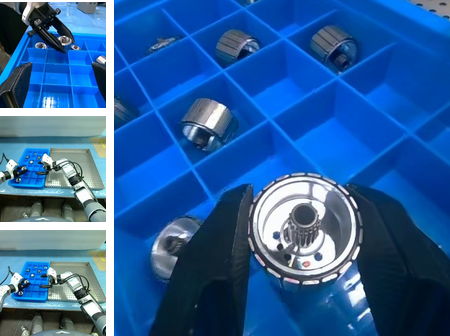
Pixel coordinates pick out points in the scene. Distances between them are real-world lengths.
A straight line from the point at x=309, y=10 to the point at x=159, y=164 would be 17.6 centimeters long.
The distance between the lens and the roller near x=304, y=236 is 8.6 centimeters.
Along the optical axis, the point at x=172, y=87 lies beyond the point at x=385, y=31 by 4.2 centimeters.
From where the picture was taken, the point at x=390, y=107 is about 19.4 centimeters away.
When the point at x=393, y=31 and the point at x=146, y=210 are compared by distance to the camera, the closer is the point at x=146, y=210.
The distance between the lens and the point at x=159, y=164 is 18.9 centimeters.
